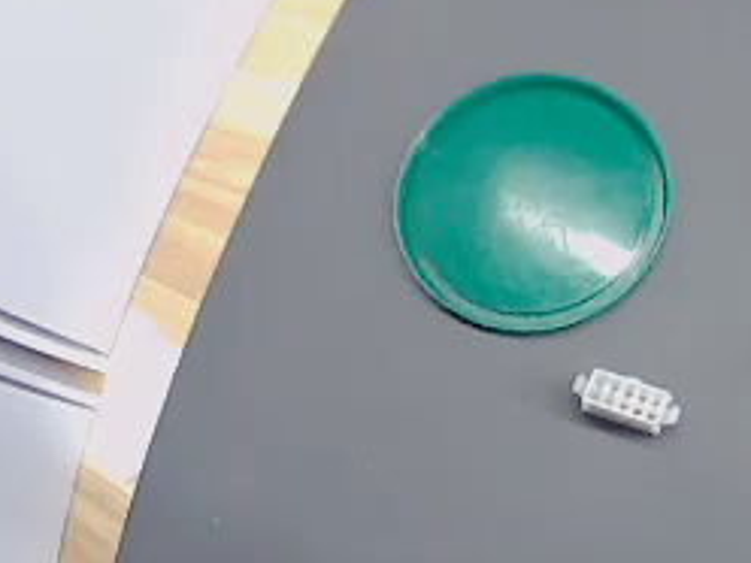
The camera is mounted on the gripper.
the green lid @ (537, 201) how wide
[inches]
About 3.5 inches, judging by the image.
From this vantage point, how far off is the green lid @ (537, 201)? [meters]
0.275 meters or so.
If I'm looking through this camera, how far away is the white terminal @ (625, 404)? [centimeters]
Approximately 23.1 centimeters.
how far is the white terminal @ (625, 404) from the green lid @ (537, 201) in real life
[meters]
~0.075 meters
